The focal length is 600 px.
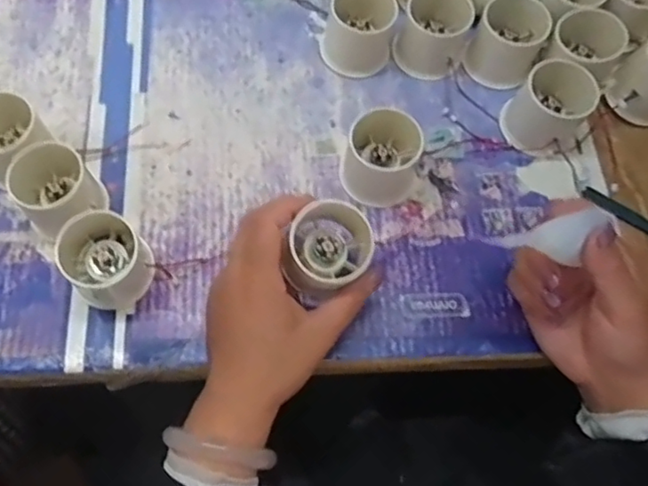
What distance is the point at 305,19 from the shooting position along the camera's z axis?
510 mm

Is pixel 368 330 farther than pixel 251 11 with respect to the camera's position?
No

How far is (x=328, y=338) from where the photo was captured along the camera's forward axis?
37.5cm

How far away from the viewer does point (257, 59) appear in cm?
49.5

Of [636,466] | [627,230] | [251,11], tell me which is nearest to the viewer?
[636,466]

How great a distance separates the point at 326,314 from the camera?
372 millimetres

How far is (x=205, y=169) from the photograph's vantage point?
454 mm

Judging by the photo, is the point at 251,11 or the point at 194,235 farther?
the point at 251,11

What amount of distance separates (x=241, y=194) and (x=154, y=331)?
4.69 inches

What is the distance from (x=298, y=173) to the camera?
460 millimetres

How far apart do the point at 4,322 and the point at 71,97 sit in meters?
0.185

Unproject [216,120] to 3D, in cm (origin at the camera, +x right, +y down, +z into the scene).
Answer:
(-8.5, -9.7, 47.1)

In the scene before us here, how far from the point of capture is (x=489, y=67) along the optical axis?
1.613ft

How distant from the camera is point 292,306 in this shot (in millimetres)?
362

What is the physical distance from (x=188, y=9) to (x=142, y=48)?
53 millimetres

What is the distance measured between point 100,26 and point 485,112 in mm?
325

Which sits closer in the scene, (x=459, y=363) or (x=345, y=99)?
(x=459, y=363)

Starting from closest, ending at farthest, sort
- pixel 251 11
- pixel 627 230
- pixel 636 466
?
pixel 636 466 → pixel 627 230 → pixel 251 11

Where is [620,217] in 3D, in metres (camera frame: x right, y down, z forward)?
(0.217, -0.019, 0.460)

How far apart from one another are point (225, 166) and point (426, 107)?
16.9 centimetres

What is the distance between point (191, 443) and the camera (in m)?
0.348

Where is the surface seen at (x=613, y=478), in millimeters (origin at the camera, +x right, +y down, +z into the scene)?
(181, 148, 395)

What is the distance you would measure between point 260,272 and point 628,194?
0.964 ft
